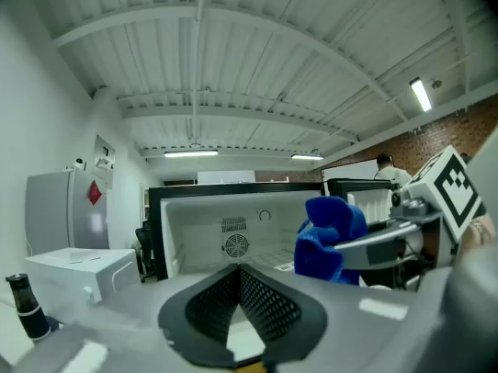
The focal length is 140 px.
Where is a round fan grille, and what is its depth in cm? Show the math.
Pixel: (236, 244)
Edges: (225, 245), (248, 245)
Size in the image = 248 - 225 = 23 px
Physical size: about 8.0 cm
Depth = focal length * physical size / size in the image = 140 * 8.0 / 23 = 48.7 cm
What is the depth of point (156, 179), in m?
4.09
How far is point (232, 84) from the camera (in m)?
1.67
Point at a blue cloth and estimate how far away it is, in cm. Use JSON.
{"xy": [338, 221], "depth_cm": 11.7}
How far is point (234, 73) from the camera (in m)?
1.48
